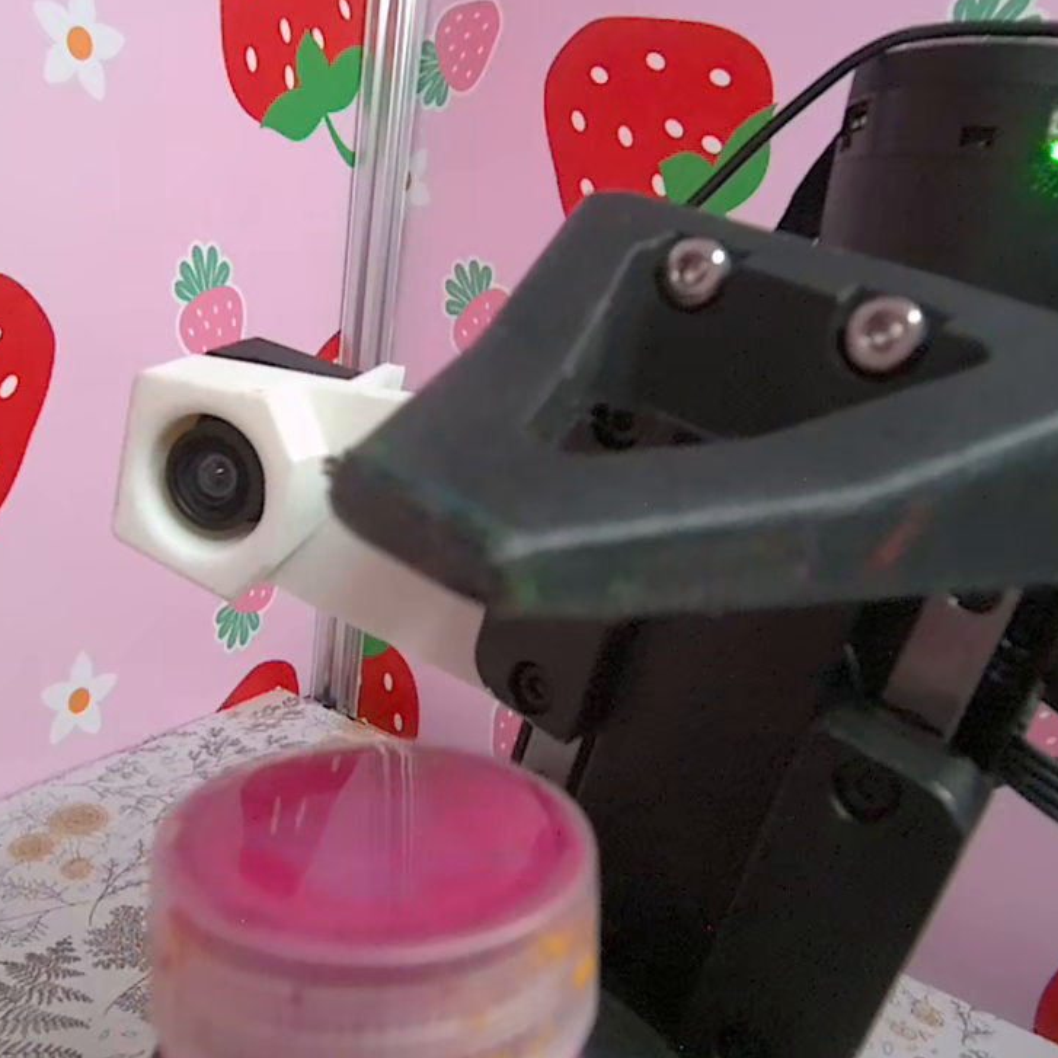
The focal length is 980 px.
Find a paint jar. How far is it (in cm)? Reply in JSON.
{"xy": [421, 978], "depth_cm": 6.4}
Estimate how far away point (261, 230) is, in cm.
78.4
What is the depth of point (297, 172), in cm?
80.0
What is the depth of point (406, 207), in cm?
84.7
